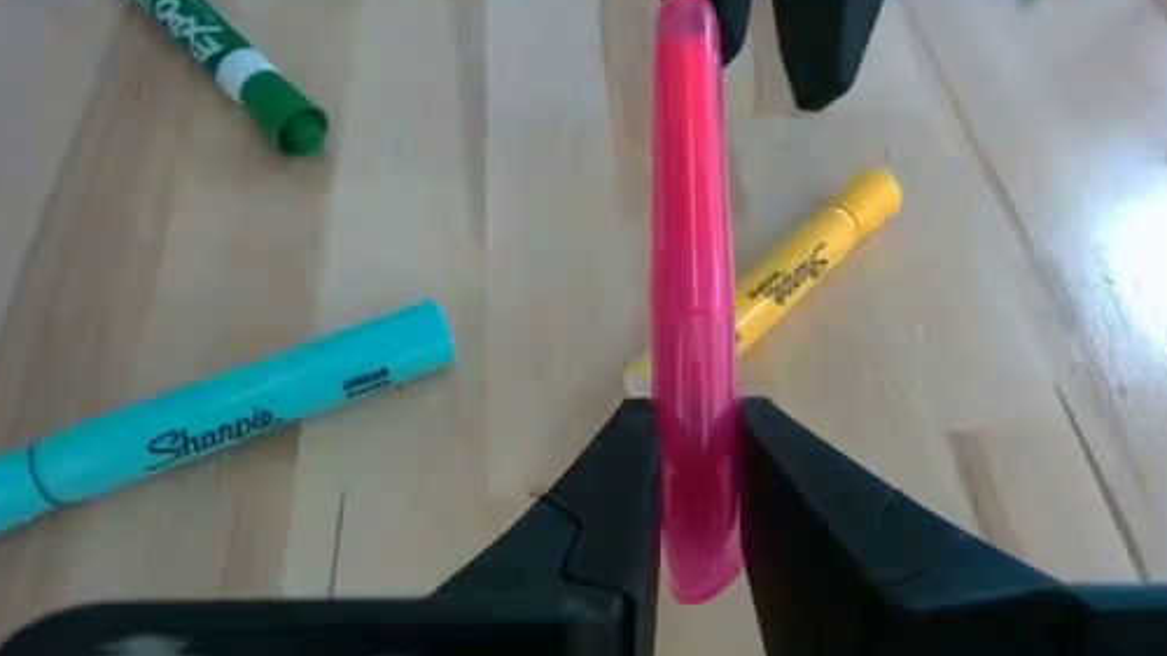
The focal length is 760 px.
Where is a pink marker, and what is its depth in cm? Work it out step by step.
Location: (696, 393)
Edge pixels: (651, 298), (731, 296)
Size in pixels = √((731 - 651)² + (298 - 296)²) = 80 px
Physical size ≈ 1.2 cm
Distance = focal length · physical size / size in pixels = 760 · 1.2 / 80 = 11.4 cm
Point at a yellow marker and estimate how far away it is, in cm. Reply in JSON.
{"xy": [790, 271], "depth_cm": 22.7}
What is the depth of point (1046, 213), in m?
0.281
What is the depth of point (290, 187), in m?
0.233
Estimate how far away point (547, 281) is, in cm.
23.0
